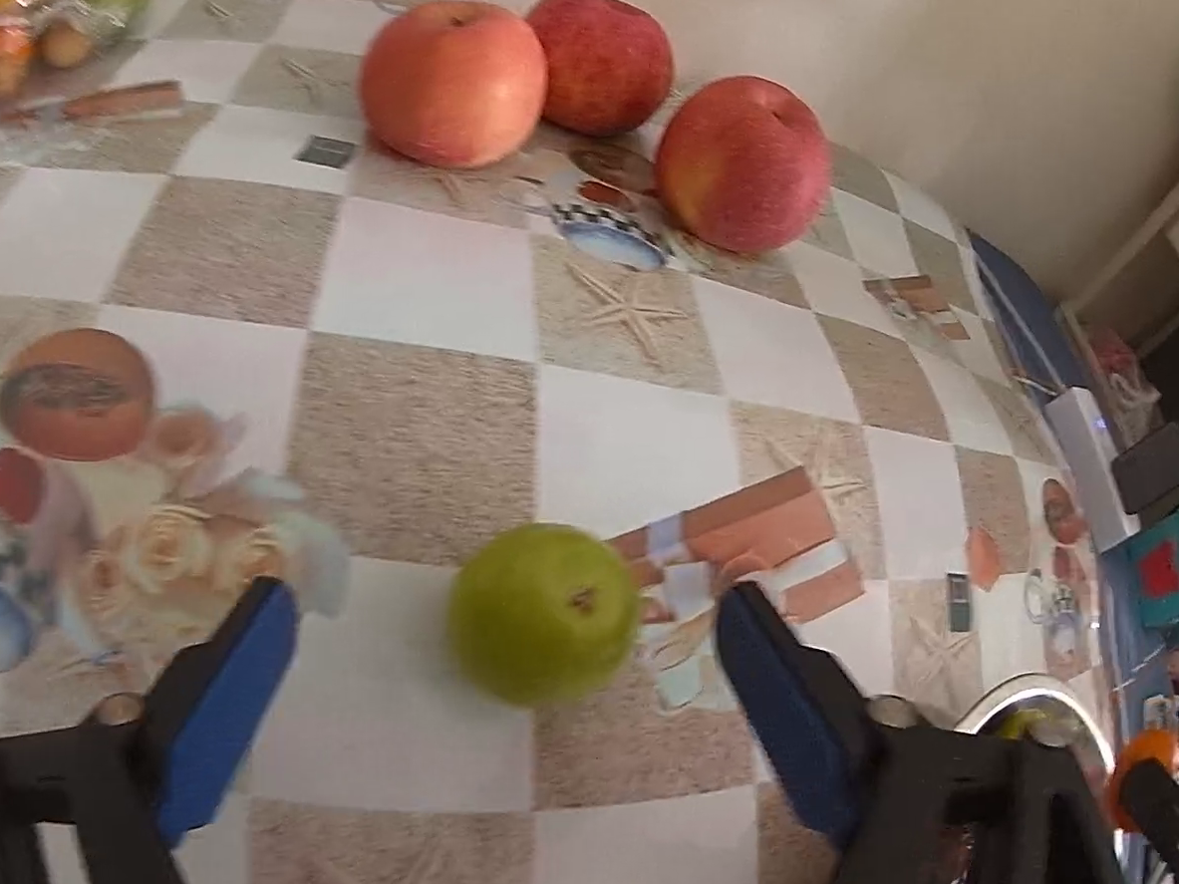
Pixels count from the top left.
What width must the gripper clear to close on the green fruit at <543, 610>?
4 cm.
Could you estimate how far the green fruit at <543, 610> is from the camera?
10 cm.
